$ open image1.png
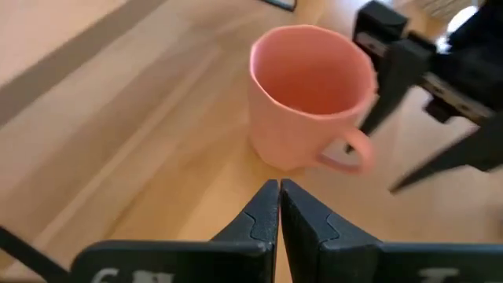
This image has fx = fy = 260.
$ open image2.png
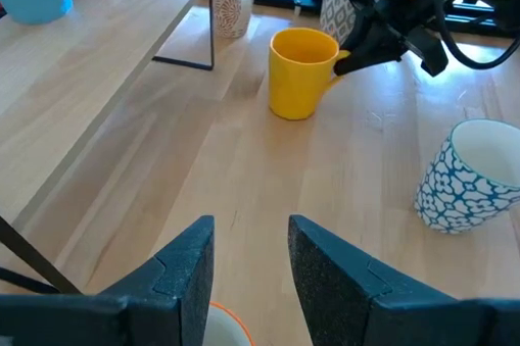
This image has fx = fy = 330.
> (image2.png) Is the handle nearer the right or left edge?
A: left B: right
B: right
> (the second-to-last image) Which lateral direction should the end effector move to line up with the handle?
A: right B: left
A: right
